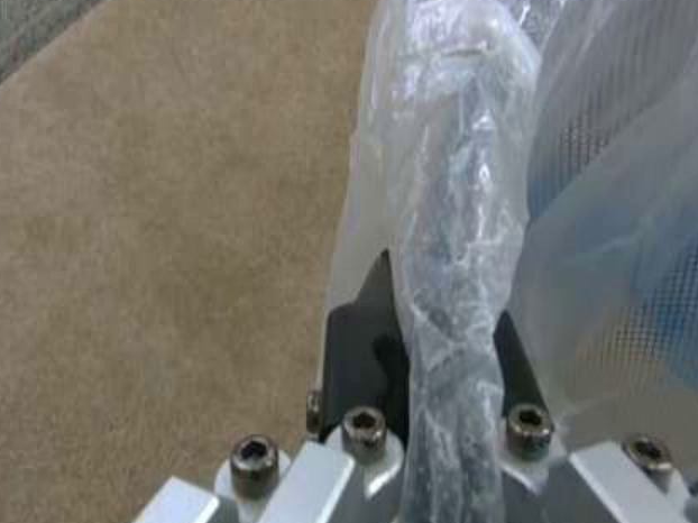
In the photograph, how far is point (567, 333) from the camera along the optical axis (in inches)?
8.79

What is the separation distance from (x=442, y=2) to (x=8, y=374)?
394mm

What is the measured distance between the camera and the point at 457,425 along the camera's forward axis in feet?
0.309

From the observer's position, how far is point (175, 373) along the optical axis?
0.418 metres

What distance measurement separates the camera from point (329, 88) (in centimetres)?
59.6

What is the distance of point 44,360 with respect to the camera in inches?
15.80

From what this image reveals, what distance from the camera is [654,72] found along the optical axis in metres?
0.169

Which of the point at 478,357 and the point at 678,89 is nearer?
the point at 478,357

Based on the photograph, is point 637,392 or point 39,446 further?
point 39,446

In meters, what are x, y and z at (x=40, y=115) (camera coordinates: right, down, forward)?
(-0.276, -0.099, 0.502)

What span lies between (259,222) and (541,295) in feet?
1.073

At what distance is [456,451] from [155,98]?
511 mm

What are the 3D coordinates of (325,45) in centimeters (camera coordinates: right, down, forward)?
(-2.3, -18.2, 62.7)

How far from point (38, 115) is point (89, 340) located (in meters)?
0.187

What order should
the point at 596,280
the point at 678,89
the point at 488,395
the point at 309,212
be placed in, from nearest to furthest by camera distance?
the point at 488,395 < the point at 678,89 < the point at 596,280 < the point at 309,212

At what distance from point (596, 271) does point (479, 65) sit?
12.5 centimetres

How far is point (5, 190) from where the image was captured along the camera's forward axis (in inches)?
18.10

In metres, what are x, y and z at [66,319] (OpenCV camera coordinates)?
(-0.214, 0.033, 0.419)

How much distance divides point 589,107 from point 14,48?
21.69 inches

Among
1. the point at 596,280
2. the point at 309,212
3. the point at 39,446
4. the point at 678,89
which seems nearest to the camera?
the point at 678,89

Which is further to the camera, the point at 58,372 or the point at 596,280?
the point at 58,372

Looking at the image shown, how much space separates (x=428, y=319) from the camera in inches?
4.00

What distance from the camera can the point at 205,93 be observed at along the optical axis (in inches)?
21.90
